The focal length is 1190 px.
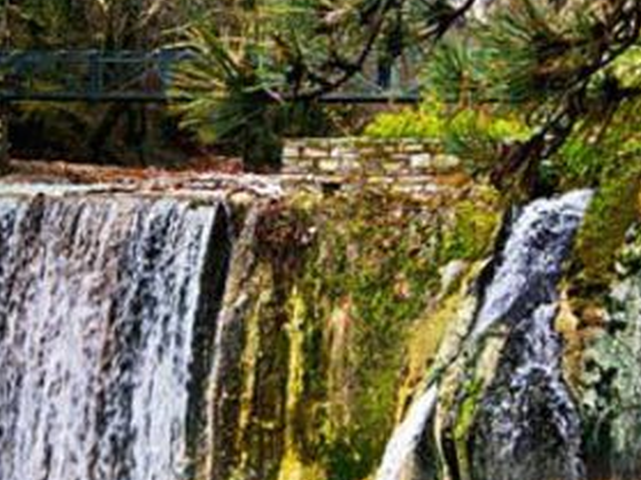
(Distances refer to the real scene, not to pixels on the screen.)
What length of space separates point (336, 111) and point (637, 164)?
840 centimetres

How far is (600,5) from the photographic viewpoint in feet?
10.9

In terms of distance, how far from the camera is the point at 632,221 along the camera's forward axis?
7.96 m

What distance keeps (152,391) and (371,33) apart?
19.4ft

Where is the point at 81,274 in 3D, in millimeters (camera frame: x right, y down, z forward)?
(-1832, 262, 9000)

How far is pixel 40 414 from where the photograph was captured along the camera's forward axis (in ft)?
29.1

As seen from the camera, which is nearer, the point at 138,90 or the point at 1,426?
the point at 1,426

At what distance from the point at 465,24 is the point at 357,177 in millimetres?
5693

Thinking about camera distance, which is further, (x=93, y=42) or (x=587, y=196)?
(x=93, y=42)

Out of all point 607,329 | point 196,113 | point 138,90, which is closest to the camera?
point 196,113

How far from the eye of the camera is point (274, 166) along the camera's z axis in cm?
1937

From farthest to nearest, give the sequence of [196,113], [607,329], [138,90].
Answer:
[138,90]
[607,329]
[196,113]

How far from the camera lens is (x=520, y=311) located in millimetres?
7868

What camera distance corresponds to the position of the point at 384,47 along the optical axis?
10.7 ft

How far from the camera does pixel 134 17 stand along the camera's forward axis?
19.4 metres

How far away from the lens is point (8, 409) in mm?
8971

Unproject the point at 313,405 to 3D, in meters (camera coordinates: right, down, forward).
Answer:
(-0.06, 1.17, 8.43)

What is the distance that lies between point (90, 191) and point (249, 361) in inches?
102

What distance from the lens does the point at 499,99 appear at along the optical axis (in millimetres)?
3318

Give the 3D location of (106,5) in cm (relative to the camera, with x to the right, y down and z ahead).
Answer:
(-341, -372, 1893)

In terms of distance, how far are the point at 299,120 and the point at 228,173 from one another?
13.0 metres

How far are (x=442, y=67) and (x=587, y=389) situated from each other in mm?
4533
